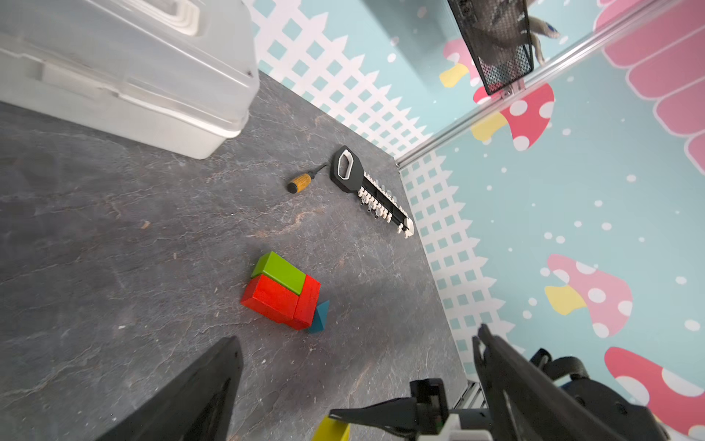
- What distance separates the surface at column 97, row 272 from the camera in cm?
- About 20.9 cm.
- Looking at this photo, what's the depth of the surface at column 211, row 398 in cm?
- About 8.1 cm.
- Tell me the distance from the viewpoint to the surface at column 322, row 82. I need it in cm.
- About 59.6 cm.
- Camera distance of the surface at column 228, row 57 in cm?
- About 23.7 cm.
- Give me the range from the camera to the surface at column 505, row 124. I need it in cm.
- About 79.5 cm.
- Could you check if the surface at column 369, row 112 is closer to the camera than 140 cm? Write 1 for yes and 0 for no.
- 1
